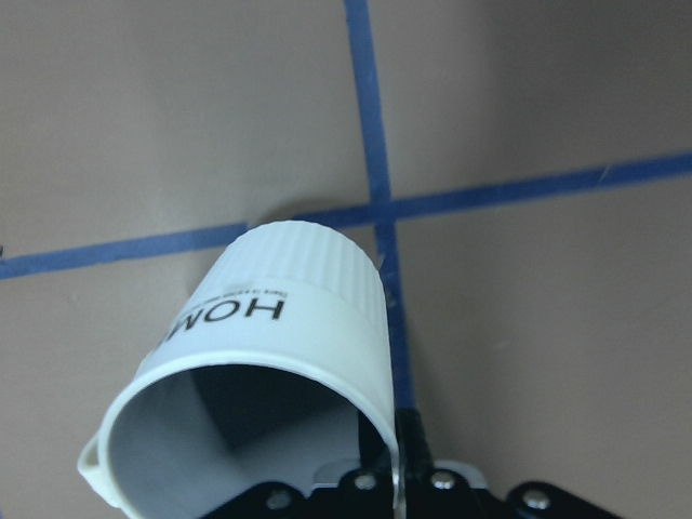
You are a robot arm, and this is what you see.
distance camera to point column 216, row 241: 237 mm.
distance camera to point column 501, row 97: 216 mm.
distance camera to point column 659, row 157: 220 mm.
